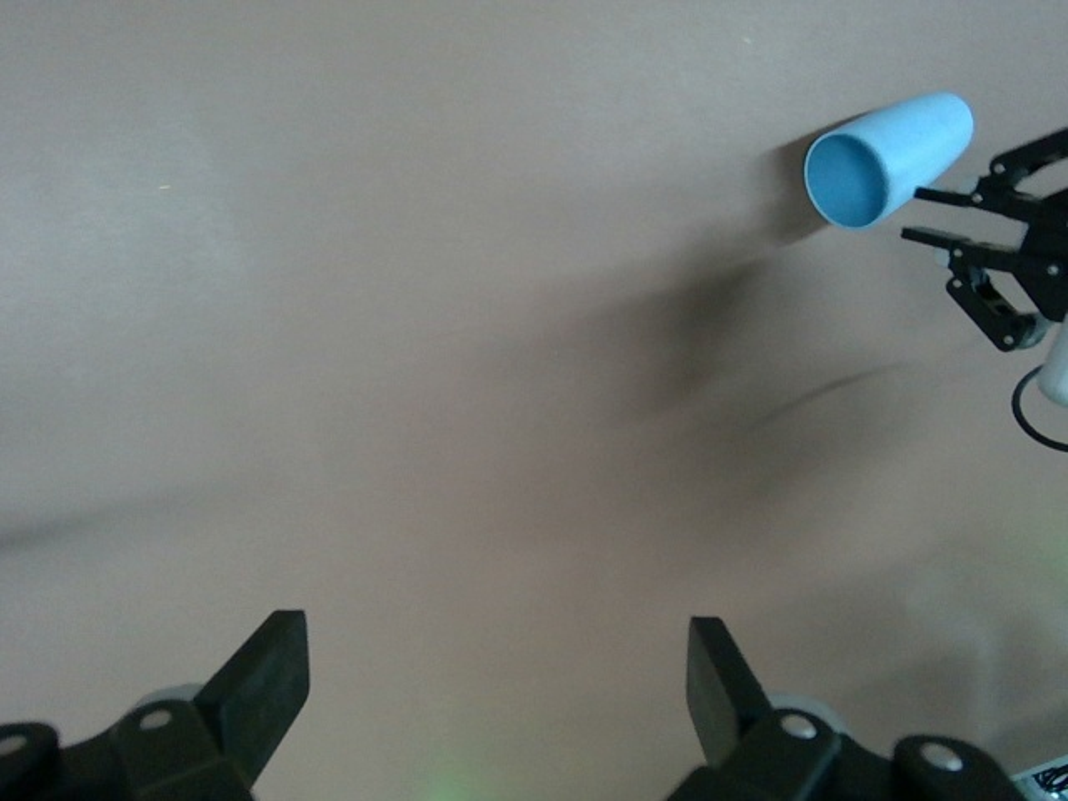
[request] How far should the jaws open to grab the light-blue cup seen at x=865, y=167? [centimeters] Round it.
[reply] 7 centimeters.
[request] Next: overall length of the light-blue cup seen at x=865, y=167. [centimeters] Round it.
[reply] 13 centimeters.
[request] How far from the camera would you say the light-blue cup seen at x=865, y=167 is? [centimeters] Round it.
[reply] 47 centimeters.
